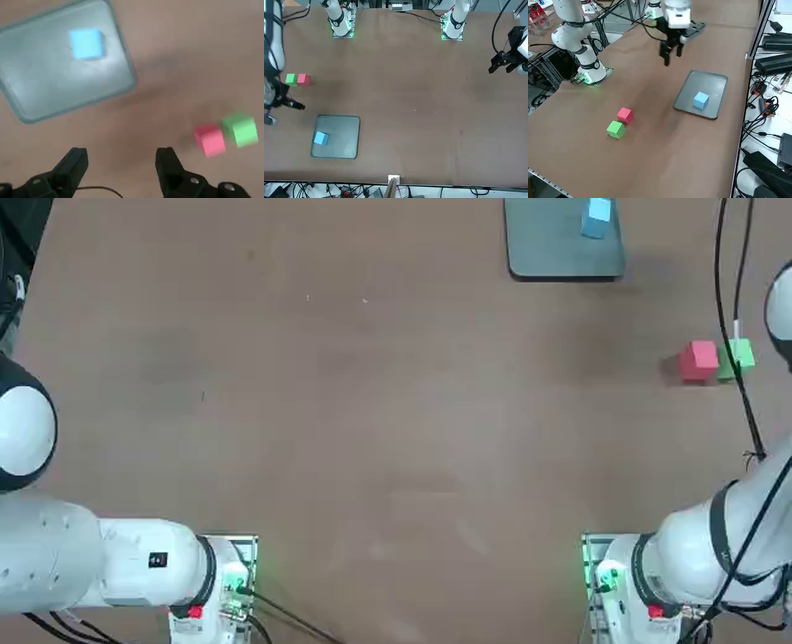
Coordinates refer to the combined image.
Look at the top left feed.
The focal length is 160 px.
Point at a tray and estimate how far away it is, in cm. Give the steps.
Location: (49, 82)
Edge pixels: (44, 13), (77, 108)
Size in pixels = √((77 − 44)² + (108 − 13)²) = 101 px
Physical size ≈ 25.1 cm
Depth = focal length × physical size / size in pixels = 160 × 25.1 / 101 = 39.8 cm
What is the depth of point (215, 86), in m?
0.457
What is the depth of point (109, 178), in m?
0.526
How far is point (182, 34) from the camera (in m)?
0.413
